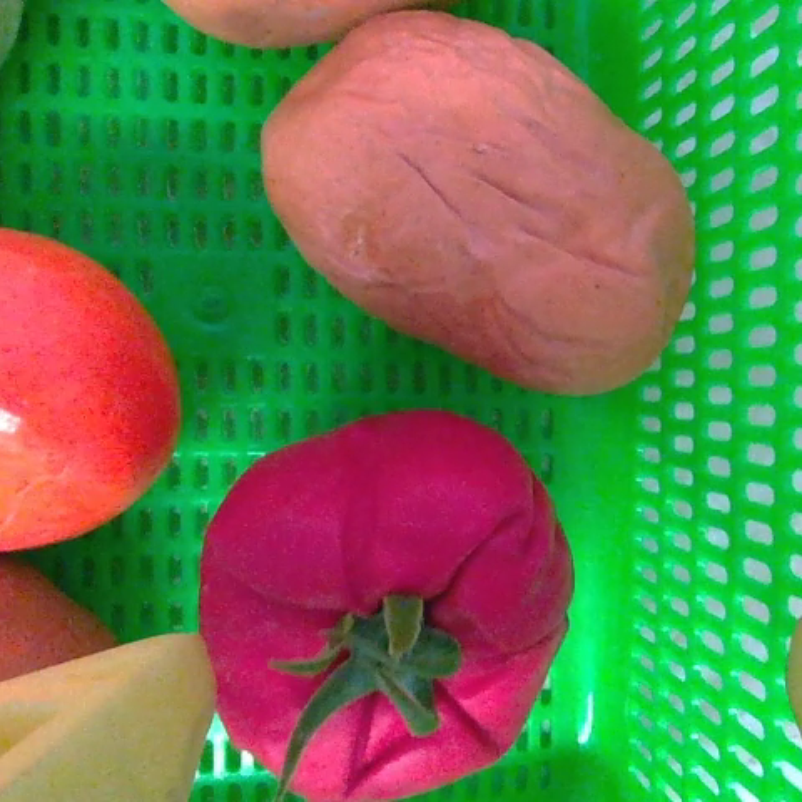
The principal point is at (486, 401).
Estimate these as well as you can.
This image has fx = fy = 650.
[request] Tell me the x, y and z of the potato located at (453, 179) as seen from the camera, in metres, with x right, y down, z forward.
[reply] (-0.006, -0.039, 0.113)
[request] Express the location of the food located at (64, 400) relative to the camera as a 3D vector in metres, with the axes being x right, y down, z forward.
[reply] (-0.071, 0.000, 0.108)
